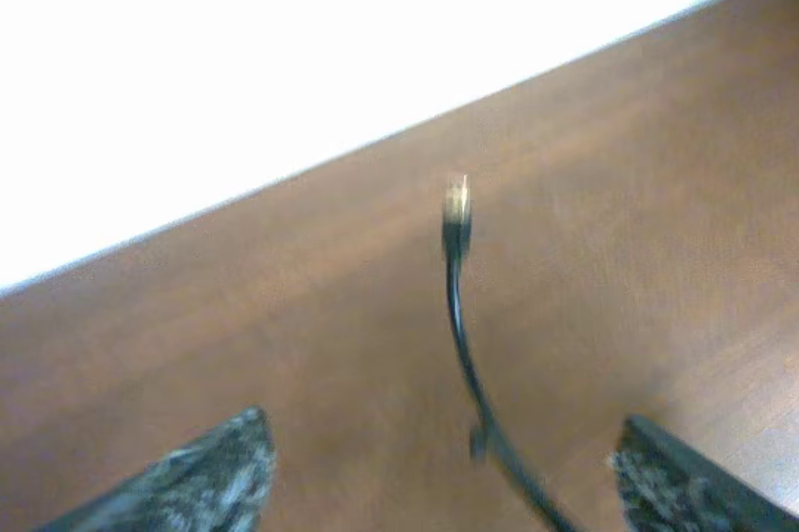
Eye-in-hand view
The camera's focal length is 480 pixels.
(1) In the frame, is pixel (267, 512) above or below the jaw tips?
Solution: below
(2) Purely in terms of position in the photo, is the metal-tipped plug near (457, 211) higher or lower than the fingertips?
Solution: higher
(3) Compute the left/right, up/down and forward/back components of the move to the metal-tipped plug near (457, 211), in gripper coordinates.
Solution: 0.4 centimeters right / 8.3 centimeters down / 36.5 centimeters forward
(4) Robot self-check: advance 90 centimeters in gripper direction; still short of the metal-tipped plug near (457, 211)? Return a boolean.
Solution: false
